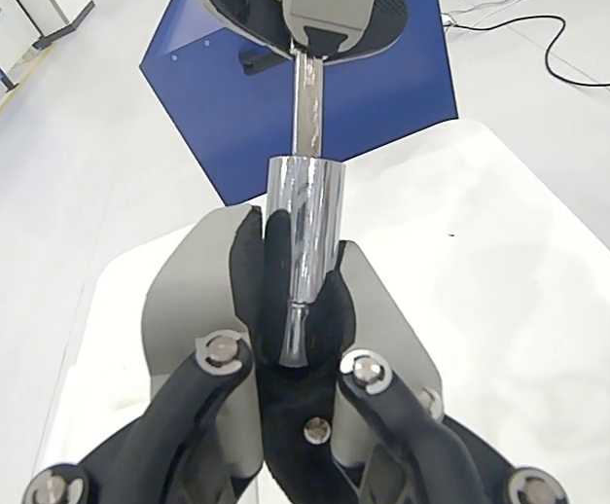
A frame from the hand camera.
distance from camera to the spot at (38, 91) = 166.3 inches
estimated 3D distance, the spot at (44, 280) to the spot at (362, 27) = 83.7 inches
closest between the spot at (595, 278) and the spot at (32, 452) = the spot at (595, 278)
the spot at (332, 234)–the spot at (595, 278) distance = 15.3 inches
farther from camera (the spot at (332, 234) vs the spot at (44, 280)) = the spot at (44, 280)
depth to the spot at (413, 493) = 2.8 inches
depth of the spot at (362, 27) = 4.4 inches
